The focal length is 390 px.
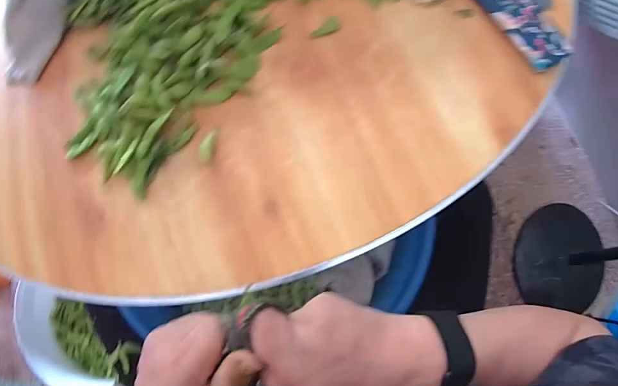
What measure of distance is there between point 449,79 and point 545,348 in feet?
0.88

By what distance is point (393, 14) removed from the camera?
0.37 m

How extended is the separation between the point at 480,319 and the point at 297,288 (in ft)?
0.95

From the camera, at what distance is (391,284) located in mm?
463

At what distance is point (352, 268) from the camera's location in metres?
0.49

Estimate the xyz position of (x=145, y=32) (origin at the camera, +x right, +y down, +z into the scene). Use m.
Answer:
(-0.158, -0.145, 0.322)

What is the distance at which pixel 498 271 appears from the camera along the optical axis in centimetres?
106.3

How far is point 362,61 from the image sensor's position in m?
0.36

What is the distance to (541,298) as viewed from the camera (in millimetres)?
1071

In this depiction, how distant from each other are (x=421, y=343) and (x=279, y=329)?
0.10m

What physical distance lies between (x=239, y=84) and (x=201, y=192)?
0.10 meters

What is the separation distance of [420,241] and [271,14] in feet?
1.01

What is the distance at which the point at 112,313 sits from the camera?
48.5cm

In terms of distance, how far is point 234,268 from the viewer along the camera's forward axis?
1.012ft

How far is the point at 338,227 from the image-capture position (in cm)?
31.9

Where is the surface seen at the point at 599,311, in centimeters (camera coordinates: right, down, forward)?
(95.2, 41.6, 100.6)

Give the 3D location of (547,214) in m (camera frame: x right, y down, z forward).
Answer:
(0.762, 0.075, 1.094)

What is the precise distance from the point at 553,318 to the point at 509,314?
0.161ft
